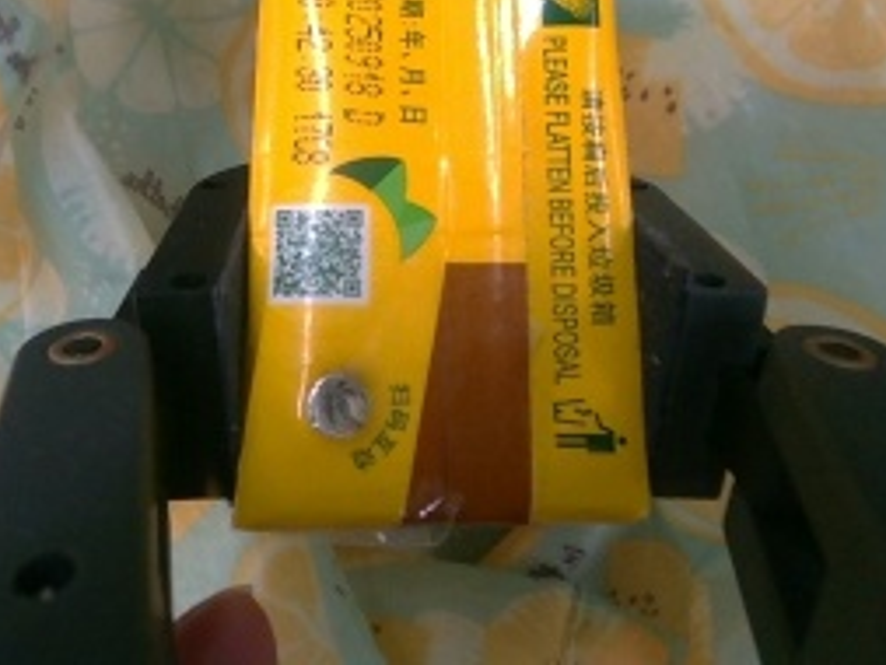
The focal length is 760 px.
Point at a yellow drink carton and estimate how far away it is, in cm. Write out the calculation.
Location: (446, 351)
Edge pixels: (253, 227), (632, 227)
Size in the image = 632 - 253 = 379 px
Physical size ≈ 4.4 cm
Depth = focal length × physical size / size in the image = 760 × 4.4 / 379 = 8.8 cm
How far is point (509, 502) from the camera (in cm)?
8.1
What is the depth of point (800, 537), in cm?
7.1
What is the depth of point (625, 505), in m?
0.081
